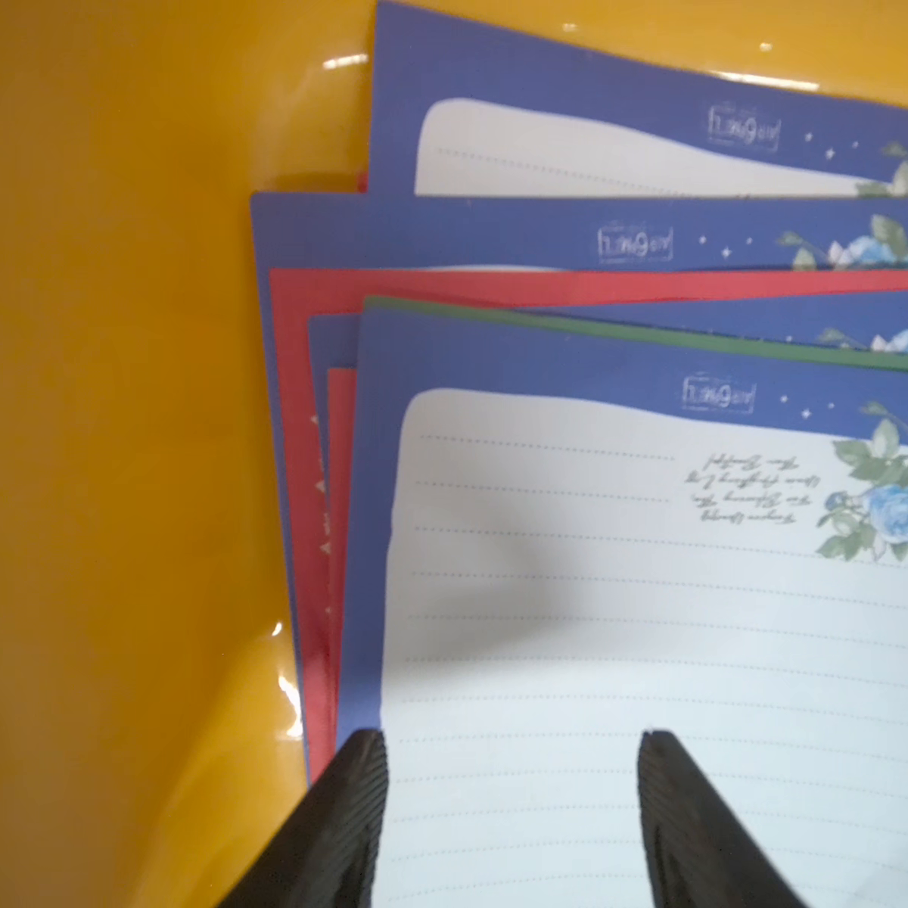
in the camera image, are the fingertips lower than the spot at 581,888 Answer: no
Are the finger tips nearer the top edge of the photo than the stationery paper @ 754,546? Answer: no
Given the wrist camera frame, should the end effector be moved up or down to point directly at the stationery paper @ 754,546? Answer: up
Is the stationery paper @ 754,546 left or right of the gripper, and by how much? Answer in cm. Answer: right: 6.0
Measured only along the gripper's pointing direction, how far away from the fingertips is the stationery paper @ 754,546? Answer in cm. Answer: 3.8
